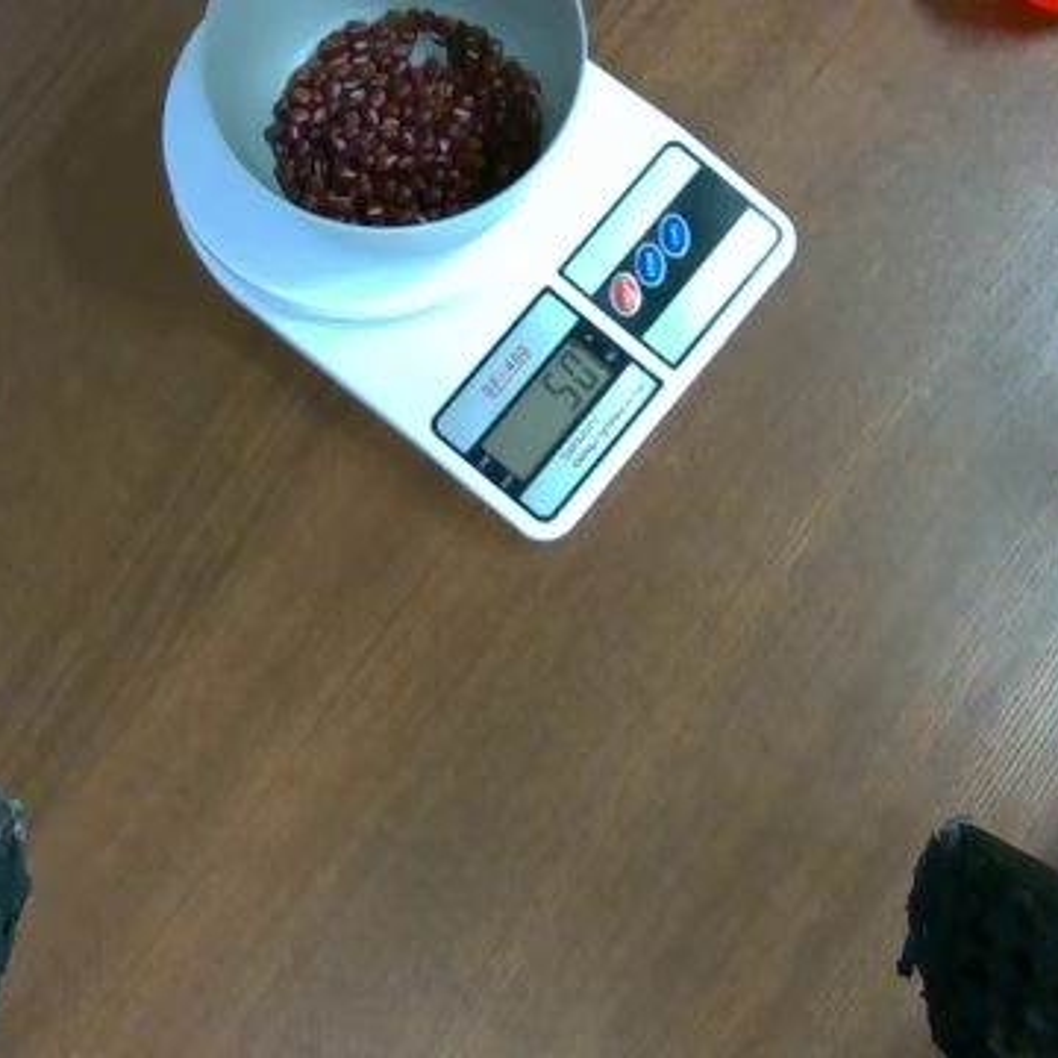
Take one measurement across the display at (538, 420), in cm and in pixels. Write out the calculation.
Physical size ~ 5.0 cm
Edge pixels: (503, 463), (592, 357)
Size in pixels = sqrt((592 - 503)**2 + (463 - 357)**2) = 138 px
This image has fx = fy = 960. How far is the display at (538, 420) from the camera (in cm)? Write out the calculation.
Depth = focal length * physical size / size in pixels = 960 * 5.0 / 138 = 34.8 cm
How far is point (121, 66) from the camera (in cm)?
38.9
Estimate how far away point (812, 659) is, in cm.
34.4
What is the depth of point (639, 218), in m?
0.35
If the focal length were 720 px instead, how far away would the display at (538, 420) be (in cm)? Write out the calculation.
Depth = focal length * physical size / size in pixels = 720 * 5.0 / 138 = 26.1 cm
